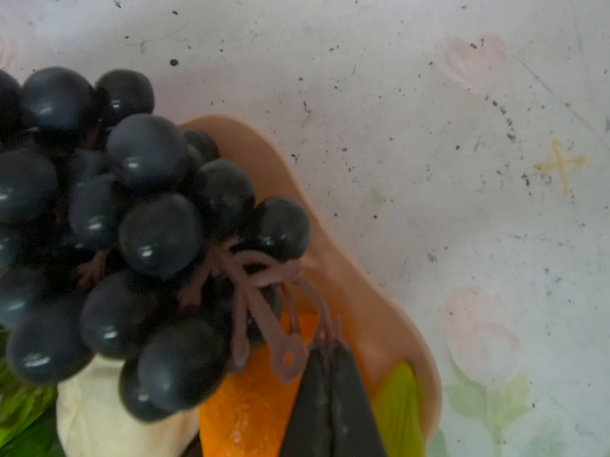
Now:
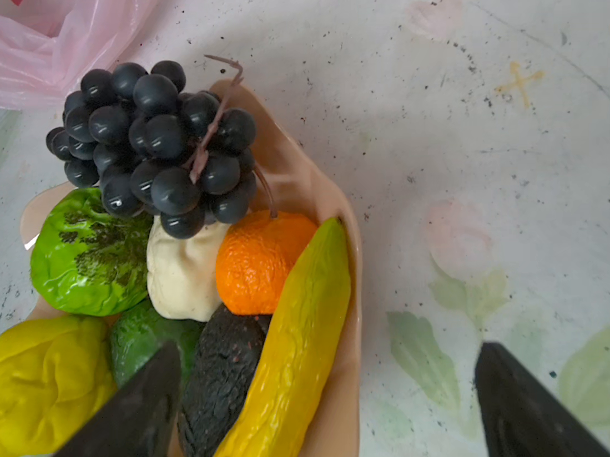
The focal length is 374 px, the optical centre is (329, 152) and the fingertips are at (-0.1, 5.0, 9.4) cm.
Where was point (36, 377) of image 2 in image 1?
out of view
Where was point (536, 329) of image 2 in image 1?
[556, 442]
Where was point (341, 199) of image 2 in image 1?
[413, 336]
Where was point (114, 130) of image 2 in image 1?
[28, 200]
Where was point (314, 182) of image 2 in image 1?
[352, 283]
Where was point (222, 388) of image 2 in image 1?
out of view
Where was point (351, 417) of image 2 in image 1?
out of view
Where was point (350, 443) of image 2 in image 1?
out of view
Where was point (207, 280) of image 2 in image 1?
[178, 431]
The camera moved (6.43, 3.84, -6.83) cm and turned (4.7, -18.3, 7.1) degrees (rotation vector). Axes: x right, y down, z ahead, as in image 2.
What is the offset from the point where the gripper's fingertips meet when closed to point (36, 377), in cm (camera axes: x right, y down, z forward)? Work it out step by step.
Match in image 1: out of view, so can't triangulate
Depth ~ 19.3 cm
Right of the camera ~ -15.2 cm
Down from the camera ~ 10.9 cm
Offset = (right, down, depth) - fingertips = (-15.2, 10.9, 19.3) - (-0.1, 5.0, 9.4) = (-15.1, 5.9, 9.9) cm
Would the fingertips close on that exact spot? no
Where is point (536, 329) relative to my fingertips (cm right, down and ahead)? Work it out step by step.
Match in image 1: (556, 442)
Lens distortion: small
With the camera's turn undone = (556, 442) rotated by (-4.7, 18.3, -7.1) degrees = (863, 561)
Shift in x = 863 - 536 = 327 px
Pixels from centre = 863 - 329 = 534 px
Depth = (focal length * move right - pixels from centre * move ahead) / shift = (374 * 6.43 - 534 * (-6.83)) / 327 = (2404.82 - (-3647.22)) / 327 = 6052.04 / 327 = 18.5 cm
Right of the camera ~ 10.3 cm
Down from the camera ~ 8.2 cm
Offset = (right, down, depth) - fingertips = (10.3, 8.2, 18.5) - (-0.1, 5.0, 9.4) = (10.4, 3.2, 9.1) cm
Would the fingertips close on that exact spot? no
